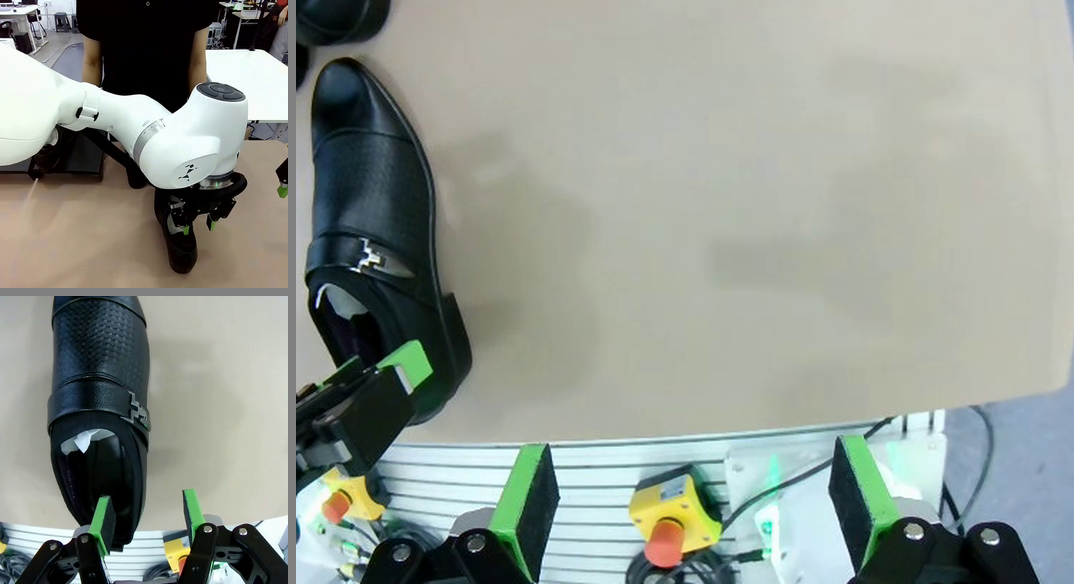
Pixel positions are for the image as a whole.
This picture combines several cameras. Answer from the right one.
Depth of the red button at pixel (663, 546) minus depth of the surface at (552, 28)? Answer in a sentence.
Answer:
The red button at pixel (663, 546) sits deeper in the scene than the surface at (552, 28), by 6.8 inches.
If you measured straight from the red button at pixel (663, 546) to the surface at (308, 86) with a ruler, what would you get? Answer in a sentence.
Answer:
The estimated distance from the surface at (308, 86) to the red button at pixel (663, 546) is 21.1 inches.
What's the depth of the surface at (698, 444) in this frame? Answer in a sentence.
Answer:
The camera is separated from the surface at (698, 444) by 21.4 inches.
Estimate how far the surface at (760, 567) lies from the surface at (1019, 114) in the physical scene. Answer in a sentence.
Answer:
A straight line from the surface at (1019, 114) to the surface at (760, 567) would be 21.7 inches long.
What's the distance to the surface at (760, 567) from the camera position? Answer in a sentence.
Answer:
The distance between the lens and the surface at (760, 567) is 22.3 inches.
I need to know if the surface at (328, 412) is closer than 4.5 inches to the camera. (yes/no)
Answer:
No.
